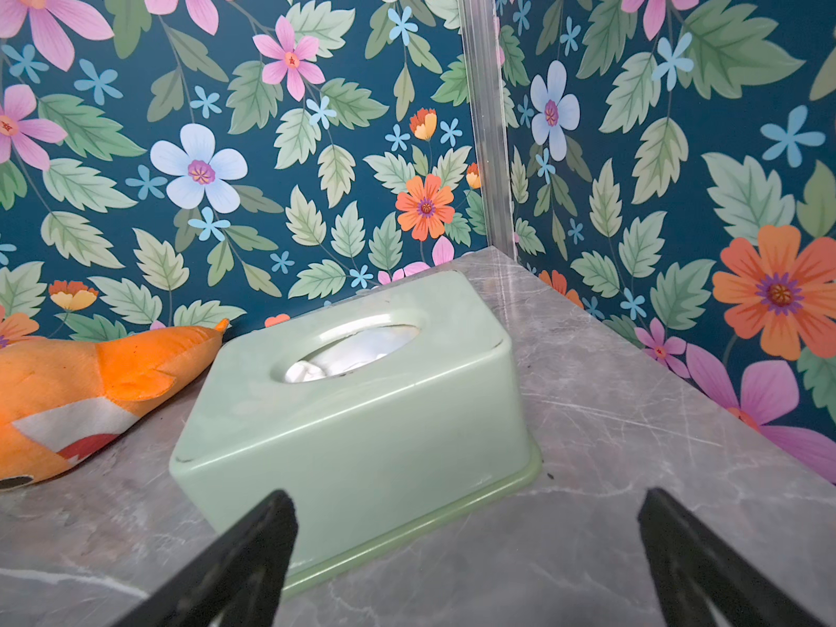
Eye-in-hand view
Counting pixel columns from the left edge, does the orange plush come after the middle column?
no
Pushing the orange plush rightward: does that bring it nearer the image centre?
yes
